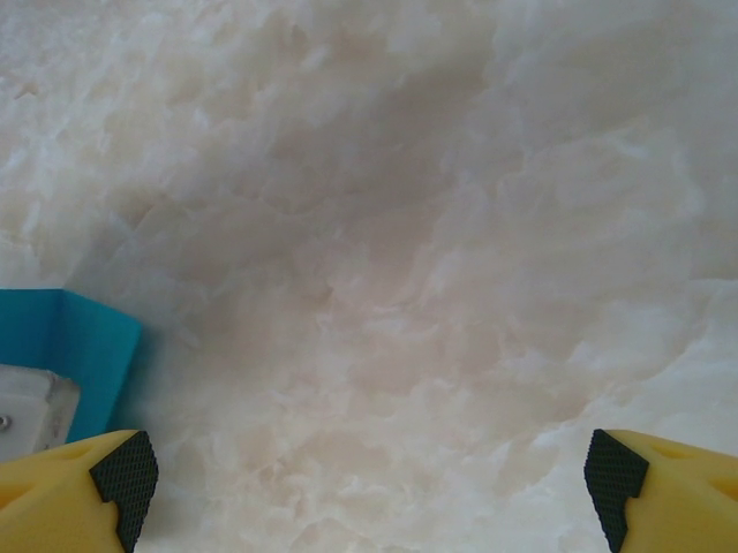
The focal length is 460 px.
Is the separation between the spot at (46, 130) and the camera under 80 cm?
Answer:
Yes
